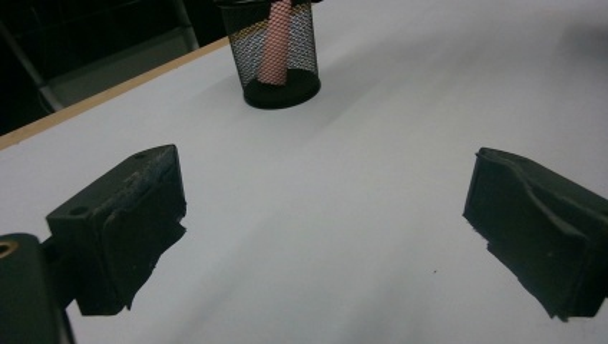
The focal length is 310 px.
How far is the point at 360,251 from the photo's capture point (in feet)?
0.57

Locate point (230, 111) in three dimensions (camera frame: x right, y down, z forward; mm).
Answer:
(-76, -63, 321)

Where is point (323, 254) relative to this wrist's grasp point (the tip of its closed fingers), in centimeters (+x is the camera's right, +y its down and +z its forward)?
(0.6, 5.1, 6.7)

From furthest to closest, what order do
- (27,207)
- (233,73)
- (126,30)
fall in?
(126,30)
(233,73)
(27,207)

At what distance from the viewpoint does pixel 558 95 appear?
0.27 metres

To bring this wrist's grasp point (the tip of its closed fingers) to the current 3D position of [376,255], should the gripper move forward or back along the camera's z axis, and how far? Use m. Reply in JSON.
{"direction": "forward", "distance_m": 0.061}

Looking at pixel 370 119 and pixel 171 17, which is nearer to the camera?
pixel 370 119

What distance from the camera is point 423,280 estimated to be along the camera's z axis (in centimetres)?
15.5

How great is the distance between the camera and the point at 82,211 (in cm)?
6.2

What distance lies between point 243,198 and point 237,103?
0.484ft

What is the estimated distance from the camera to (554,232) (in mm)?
61

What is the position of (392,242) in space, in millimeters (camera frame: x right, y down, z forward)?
(49, 40, 174)

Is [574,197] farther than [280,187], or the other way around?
[280,187]

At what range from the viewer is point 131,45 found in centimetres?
160.7

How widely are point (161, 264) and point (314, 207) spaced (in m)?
0.10

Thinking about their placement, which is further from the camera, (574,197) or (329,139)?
(329,139)

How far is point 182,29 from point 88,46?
1.556 ft

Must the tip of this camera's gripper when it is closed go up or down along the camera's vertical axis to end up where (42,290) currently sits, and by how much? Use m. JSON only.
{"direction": "down", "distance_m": 0.024}

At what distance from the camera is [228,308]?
15.7cm

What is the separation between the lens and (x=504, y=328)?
0.435ft

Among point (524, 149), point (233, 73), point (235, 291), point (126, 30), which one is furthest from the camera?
point (126, 30)

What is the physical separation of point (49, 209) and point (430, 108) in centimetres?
32.0

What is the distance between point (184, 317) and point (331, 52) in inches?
13.96

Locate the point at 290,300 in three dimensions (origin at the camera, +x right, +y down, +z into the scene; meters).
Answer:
(-0.007, 0.064, 0.156)

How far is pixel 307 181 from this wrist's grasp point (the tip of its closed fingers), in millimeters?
115

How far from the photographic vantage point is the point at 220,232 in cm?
19.6

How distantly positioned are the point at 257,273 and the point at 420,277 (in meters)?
0.09
